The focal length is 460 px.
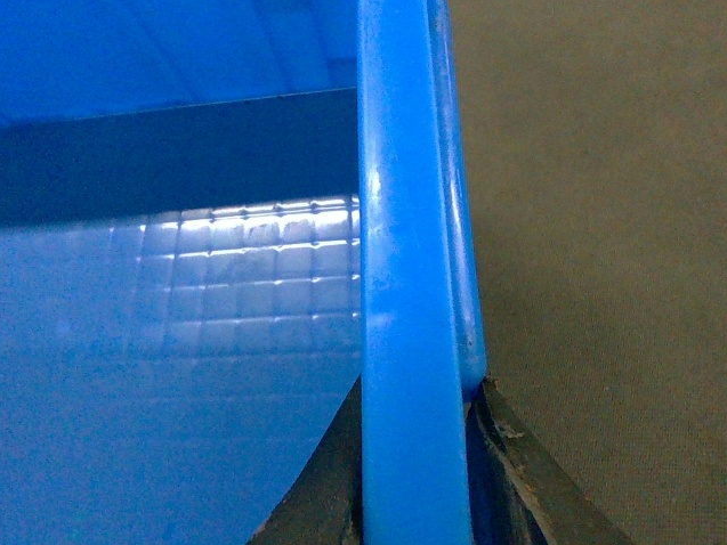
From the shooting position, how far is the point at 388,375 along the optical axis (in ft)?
0.228

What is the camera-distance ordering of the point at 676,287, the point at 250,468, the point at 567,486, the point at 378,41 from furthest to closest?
the point at 676,287 > the point at 250,468 > the point at 378,41 > the point at 567,486

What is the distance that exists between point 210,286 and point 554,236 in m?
0.248

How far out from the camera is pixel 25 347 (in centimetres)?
26.0

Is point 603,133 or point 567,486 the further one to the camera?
point 603,133

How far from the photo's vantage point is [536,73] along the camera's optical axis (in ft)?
1.497

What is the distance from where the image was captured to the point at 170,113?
278mm

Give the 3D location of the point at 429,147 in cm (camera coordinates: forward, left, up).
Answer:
(8.0, -1.2, 2.2)

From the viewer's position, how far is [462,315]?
0.073m

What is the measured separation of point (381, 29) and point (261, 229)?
18.5 centimetres

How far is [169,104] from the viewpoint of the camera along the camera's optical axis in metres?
0.275

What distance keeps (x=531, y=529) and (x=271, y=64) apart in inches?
9.75

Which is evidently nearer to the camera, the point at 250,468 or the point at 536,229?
the point at 250,468

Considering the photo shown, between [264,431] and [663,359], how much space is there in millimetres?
237

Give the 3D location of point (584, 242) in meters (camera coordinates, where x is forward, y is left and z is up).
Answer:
(0.338, -0.165, 0.023)

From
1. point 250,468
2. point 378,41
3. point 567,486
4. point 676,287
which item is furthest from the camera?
point 676,287

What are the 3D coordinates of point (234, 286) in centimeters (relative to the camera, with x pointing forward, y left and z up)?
(25.6, 7.1, -0.8)

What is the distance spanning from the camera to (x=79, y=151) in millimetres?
285

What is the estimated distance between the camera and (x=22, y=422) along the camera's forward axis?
24.5 cm

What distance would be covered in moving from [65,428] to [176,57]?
0.204 meters

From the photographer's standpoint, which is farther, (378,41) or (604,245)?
(604,245)

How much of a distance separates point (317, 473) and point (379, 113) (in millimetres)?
62

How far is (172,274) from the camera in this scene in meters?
0.263
